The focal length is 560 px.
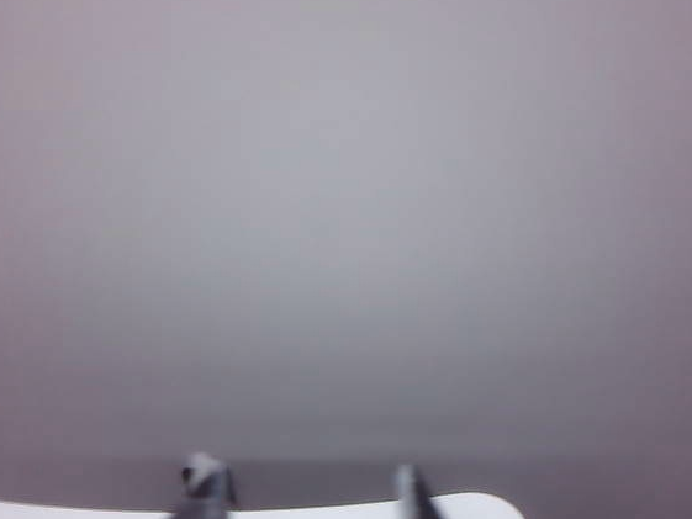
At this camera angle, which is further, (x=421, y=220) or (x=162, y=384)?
(x=162, y=384)

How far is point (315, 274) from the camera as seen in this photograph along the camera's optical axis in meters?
0.846

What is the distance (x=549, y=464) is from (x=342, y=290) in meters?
0.453

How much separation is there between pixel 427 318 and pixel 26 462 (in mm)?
845

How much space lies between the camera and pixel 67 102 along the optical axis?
0.802m

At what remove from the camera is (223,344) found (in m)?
0.929

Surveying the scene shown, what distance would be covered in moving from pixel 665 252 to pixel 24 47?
2.988 feet

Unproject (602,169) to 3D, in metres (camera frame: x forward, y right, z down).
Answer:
(0.716, 0.332, -0.116)

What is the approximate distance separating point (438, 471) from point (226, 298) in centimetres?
46.4

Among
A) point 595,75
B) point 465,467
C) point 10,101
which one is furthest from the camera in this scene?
point 465,467

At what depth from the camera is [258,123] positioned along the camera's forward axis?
76.7 cm

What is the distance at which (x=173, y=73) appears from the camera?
75.7cm

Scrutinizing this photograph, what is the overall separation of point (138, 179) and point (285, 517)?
0.518 meters

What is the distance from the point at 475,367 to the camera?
0.868 metres

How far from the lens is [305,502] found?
103.5 centimetres

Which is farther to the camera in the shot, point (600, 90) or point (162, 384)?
point (162, 384)

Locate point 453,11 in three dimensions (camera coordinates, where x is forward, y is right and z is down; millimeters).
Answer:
(672, 129, -299)

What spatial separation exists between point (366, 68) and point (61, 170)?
1.575 feet

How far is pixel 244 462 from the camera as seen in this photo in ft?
3.357

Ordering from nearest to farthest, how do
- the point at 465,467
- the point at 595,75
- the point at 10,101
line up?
the point at 595,75
the point at 10,101
the point at 465,467

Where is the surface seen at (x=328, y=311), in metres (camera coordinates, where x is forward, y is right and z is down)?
(0.869, -0.027, 0.080)

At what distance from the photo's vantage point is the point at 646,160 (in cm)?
70.4
